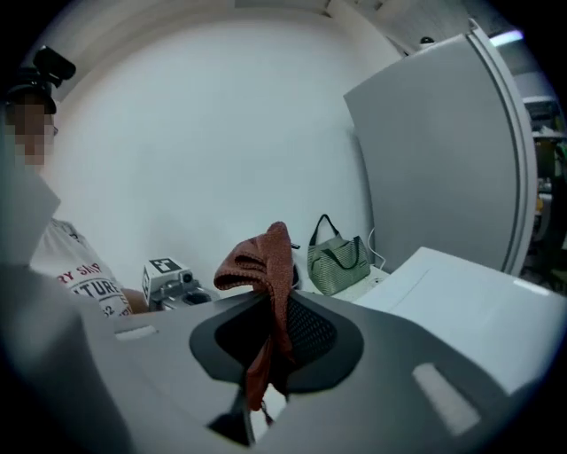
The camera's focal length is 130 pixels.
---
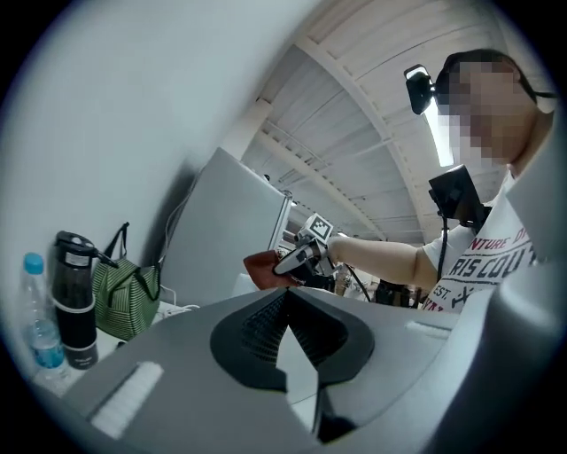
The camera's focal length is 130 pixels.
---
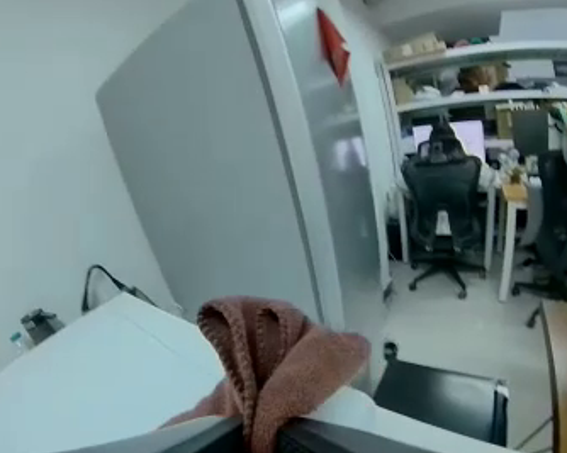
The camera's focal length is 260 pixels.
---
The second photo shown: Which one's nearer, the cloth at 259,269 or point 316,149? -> the cloth at 259,269
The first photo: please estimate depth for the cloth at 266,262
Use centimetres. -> 10.1 centimeters
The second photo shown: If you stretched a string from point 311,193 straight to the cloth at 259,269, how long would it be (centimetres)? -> 336.0 centimeters
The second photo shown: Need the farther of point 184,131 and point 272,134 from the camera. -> point 272,134
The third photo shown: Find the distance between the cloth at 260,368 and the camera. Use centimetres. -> 8.8 centimeters
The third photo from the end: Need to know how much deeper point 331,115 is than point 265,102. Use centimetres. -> 6.9 centimeters
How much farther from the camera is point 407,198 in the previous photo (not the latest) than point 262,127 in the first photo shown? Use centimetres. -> 175.9 centimeters
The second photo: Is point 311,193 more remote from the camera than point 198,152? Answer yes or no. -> yes
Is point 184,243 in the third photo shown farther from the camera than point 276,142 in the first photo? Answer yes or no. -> yes
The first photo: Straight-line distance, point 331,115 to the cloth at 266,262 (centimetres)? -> 72.3 centimeters
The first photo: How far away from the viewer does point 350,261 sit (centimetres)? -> 45.9 centimeters
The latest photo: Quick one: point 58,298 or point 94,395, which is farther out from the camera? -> point 58,298
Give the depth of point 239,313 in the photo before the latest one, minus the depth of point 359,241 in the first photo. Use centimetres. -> -41.1 centimeters
